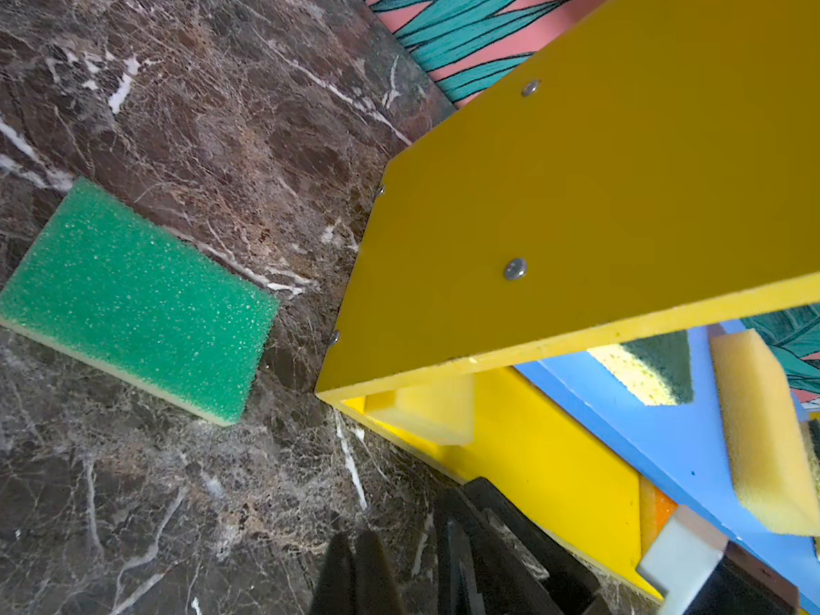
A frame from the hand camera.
Question: Which of the green sponge near (x=113, y=293) or the yellow sponge near (x=766, y=444) has the larger y coordinate if y increases downward in the image?
Answer: The yellow sponge.

Question: Using column numbers that increase to the right, is the column of the green sponge near (x=113, y=293) the bigger number compared with the yellow sponge near (x=766, y=444)?
Answer: No.

Question: Would turning the camera to the right make the yellow sponge near (x=766, y=444) drift toward the edge of the frame?
Answer: No.

Question: A person stands in front of the camera, facing it. Which of their hands, right or left, is nearer to the blue board near (x=668, y=440)?
Answer: Left.

